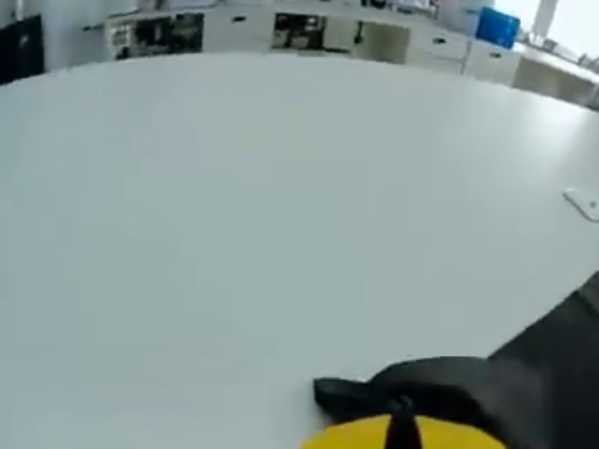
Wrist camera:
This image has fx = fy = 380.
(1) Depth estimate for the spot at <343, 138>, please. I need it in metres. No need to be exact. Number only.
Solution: 0.43
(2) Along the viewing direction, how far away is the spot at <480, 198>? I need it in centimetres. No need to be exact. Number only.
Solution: 34
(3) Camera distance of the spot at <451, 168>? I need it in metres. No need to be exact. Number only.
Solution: 0.39
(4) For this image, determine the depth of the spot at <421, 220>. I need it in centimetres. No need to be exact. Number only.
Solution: 31
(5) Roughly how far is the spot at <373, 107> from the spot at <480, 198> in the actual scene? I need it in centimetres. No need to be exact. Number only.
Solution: 25
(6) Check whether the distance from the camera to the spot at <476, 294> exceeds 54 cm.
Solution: No
